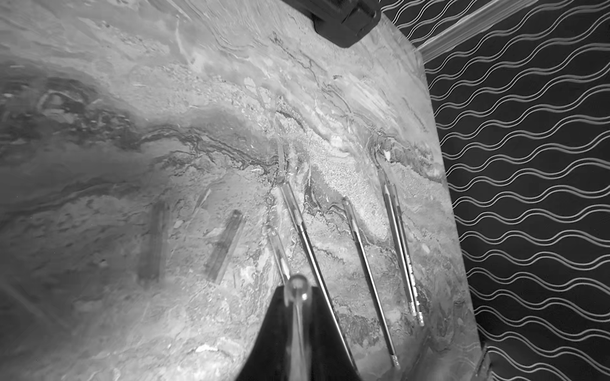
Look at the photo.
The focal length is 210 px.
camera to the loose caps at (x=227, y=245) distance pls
15.7 centimeters
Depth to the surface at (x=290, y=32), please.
24.8 centimeters
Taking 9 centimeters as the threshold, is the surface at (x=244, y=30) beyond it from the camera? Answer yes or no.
Yes
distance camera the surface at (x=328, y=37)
29.0 centimeters
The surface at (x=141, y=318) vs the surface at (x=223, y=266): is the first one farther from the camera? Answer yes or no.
No
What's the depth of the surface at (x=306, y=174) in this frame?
22.3 centimeters
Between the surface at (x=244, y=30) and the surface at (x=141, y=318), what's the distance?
22.7 centimeters
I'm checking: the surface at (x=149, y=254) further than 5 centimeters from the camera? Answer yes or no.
Yes
